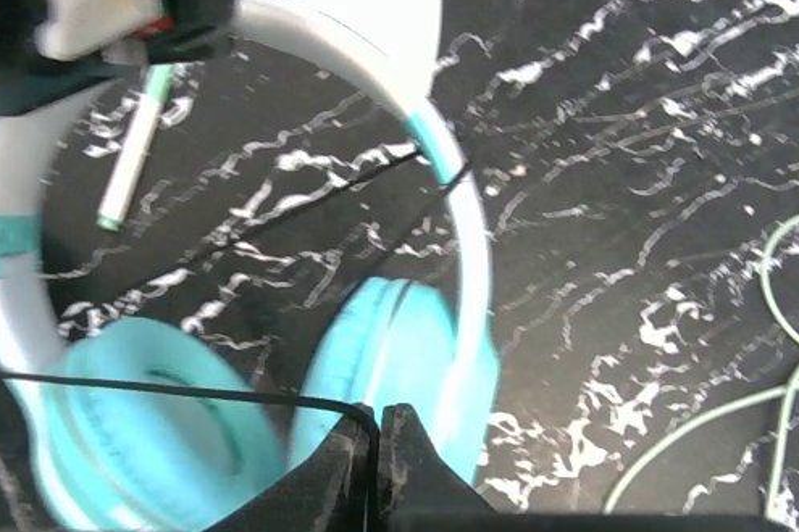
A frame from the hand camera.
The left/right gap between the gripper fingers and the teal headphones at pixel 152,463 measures 0.074 m left.
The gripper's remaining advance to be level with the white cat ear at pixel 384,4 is 0.121 m.
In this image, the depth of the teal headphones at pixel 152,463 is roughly 0.222 m.
